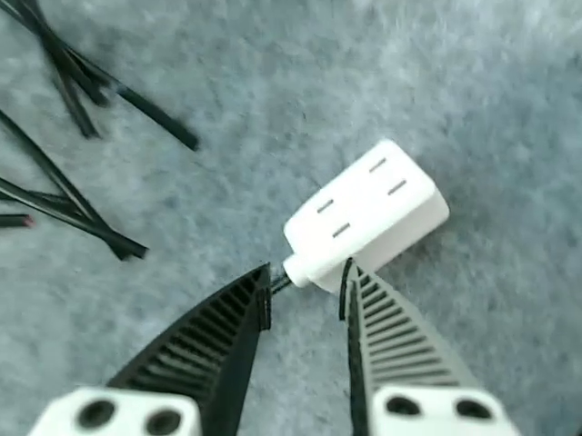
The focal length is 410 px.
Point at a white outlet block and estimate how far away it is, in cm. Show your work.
Location: (383, 204)
Opposite edges: (291, 278), (424, 171)
Apparent size = √((424 - 291)² + (278 - 171)²) = 171 px
True size ≈ 5.7 cm
Distance from the camera = focal length · true size / apparent size = 410 · 5.7 / 171 = 13.7 cm
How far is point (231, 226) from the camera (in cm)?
16.0
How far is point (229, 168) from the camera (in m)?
0.157
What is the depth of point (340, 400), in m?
0.164
